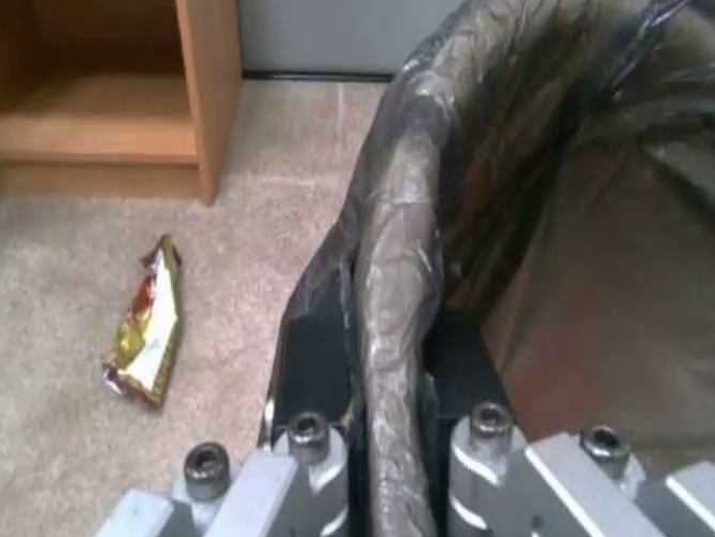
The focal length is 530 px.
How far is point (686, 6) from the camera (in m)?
0.17
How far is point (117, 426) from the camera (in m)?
0.59
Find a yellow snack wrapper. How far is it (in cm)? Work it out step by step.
Location: (148, 325)
Endpoints: (132, 393), (176, 248)
Apparent size = √((176 − 132)² + (393 − 248)²) = 152 px
True size ≈ 18.8 cm
Depth = focal length × true size / apparent size = 530 × 18.8 / 152 = 65.6 cm
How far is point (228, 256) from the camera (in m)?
0.76
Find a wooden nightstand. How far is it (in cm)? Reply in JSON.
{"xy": [79, 57], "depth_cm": 98.2}
